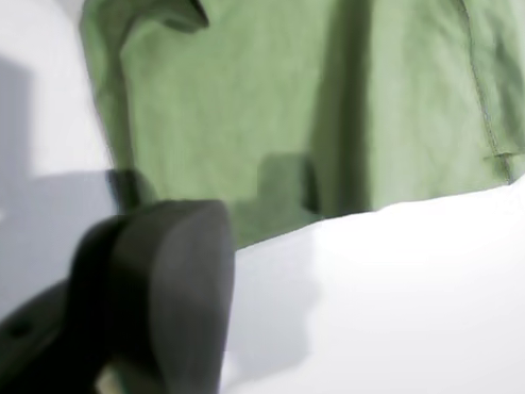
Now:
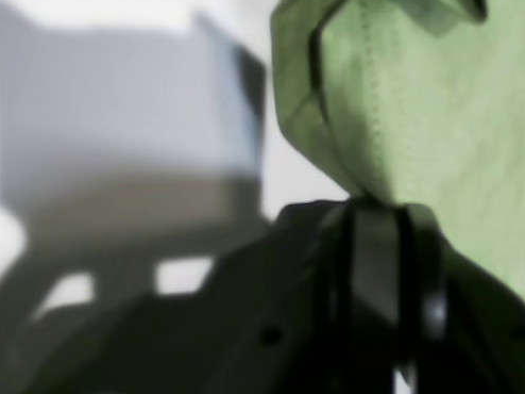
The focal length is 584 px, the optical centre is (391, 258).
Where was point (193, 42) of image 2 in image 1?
[23, 47]
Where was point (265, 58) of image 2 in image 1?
[76, 54]
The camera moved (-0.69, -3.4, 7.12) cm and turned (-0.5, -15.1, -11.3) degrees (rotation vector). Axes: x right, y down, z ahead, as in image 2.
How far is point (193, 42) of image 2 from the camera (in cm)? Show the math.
Match in image 1: (23, 47)
Lens distortion: small
With the camera's turn undone = (23, 47) rotated by (0.5, 15.1, 11.3) degrees = (251, 17)
Parallax in x = 251 - 193 = 58 px
Pixels from centre = 251 - 391 = -140 px
Depth = (focal length × move right - pixels from centre × move ahead) / parallax = (584 × (-0.69) - (-140) × 7.12) / 58 = (-402.96 - (-996.8)) / 58 = 593.84 / 58 = 10.2 cm
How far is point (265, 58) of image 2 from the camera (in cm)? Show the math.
Match in image 1: (76, 54)
Lens distortion: small
With the camera's turn undone = (76, 54) rotated by (0.5, 15.1, 11.3) degrees = (293, 28)
Parallax in y = 28 - 58 = -30 px
Pixels from centre = 28 - 258 = -230 px
Depth = (focal length × move down - pixels from centre × move ahead) / parallax = (584 × (-3.4) - (-230) × 7.12) / (-30) = (-1985.6 - (-1637.6)) / (-30) = -348 / (-30) = 11.6 cm
